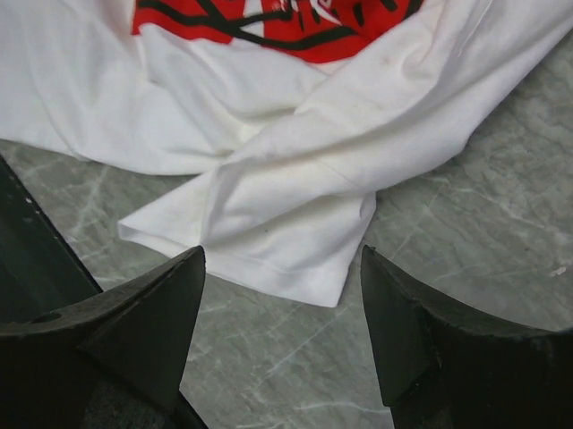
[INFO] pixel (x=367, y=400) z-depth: 9.8 inches.
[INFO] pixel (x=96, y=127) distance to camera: 10.8 inches.
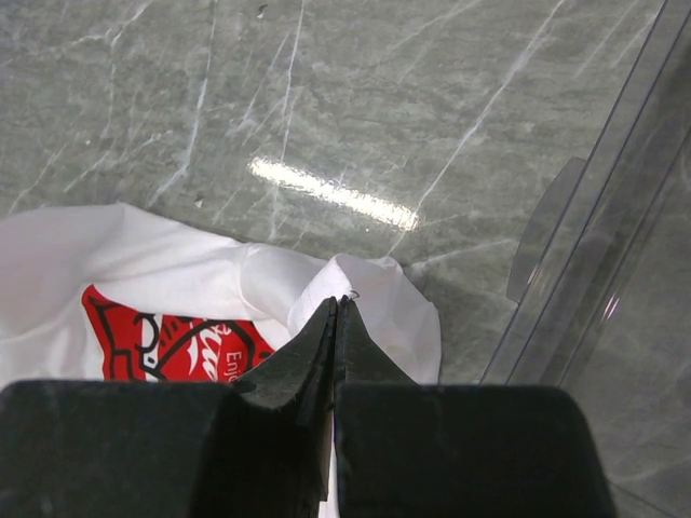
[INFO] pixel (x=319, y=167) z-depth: 15.4 inches.
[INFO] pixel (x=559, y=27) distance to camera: 12.8 inches.
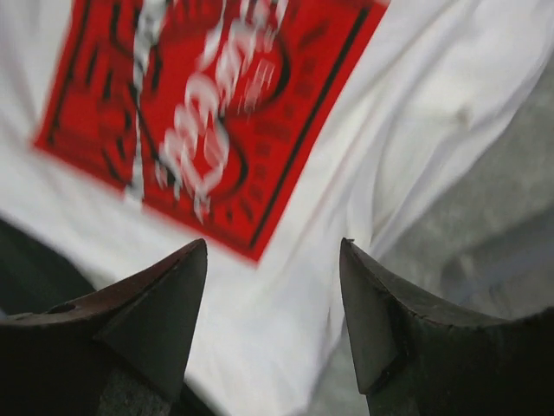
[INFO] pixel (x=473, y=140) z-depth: 11.4 inches.
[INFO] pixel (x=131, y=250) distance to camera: 14.2 inches.
